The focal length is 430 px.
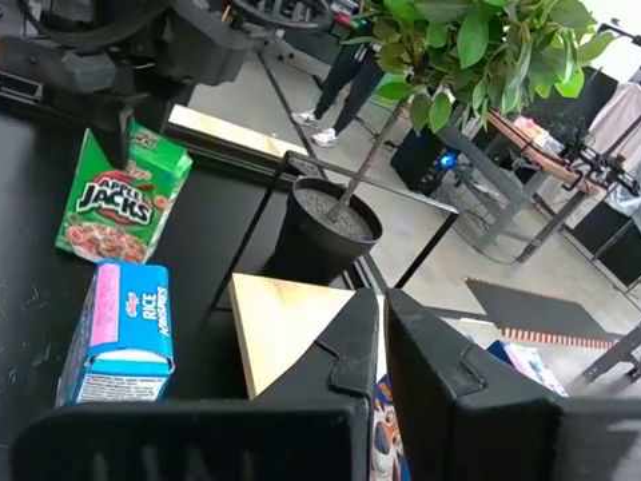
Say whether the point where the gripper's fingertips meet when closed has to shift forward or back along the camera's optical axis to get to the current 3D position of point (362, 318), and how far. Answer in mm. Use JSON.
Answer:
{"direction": "back", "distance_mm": 22}

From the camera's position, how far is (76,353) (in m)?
0.259

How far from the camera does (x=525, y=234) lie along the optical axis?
11.707ft

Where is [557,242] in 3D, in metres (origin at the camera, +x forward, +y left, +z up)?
(4.532, -2.563, -0.022)

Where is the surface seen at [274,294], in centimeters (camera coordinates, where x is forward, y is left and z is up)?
(42.8, 4.4, -5.3)

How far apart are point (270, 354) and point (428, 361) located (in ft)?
1.033

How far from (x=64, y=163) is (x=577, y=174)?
129.15 inches

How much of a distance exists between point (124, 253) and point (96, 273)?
6.37 inches

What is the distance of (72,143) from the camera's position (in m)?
0.541

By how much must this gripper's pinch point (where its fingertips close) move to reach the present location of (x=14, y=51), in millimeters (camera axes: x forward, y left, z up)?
(150, 192, 126)

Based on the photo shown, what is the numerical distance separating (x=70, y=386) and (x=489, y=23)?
368mm

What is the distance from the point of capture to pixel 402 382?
83 millimetres

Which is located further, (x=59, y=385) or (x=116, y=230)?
(x=116, y=230)

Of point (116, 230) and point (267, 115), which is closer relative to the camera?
point (116, 230)

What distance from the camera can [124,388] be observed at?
229mm

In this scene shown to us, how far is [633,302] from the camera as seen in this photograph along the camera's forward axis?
407.9 centimetres

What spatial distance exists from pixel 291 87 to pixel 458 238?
2.124 metres

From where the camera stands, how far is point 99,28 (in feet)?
1.016

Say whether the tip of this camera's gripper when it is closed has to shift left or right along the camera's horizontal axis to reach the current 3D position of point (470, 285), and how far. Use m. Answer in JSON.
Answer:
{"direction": "right", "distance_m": 0.960}

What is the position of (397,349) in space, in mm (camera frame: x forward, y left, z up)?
(85, -15, -21)

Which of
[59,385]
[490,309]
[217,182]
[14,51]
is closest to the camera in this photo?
[14,51]

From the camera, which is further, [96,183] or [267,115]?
[267,115]

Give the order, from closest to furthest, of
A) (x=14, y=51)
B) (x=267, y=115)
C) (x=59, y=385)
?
(x=14, y=51)
(x=59, y=385)
(x=267, y=115)

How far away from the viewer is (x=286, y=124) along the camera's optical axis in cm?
337.8

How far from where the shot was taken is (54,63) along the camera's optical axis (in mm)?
257

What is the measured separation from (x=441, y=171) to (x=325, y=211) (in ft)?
10.720

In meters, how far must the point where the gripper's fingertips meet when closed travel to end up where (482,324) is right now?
2.551
